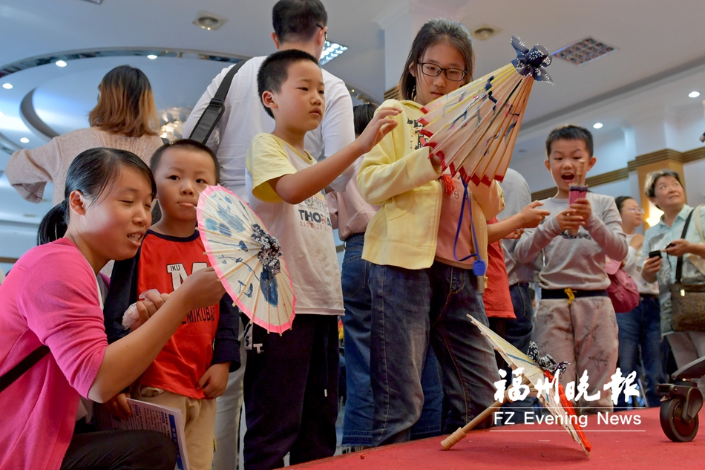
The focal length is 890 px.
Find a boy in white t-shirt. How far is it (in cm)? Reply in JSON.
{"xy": [309, 260], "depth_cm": 251.8}
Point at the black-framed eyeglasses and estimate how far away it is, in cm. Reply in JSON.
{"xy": [438, 70], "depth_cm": 263.5}
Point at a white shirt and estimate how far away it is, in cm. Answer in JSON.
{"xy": [295, 226], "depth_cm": 254.2}
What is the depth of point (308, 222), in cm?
258.0
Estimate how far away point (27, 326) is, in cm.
196.8
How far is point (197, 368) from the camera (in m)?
2.35
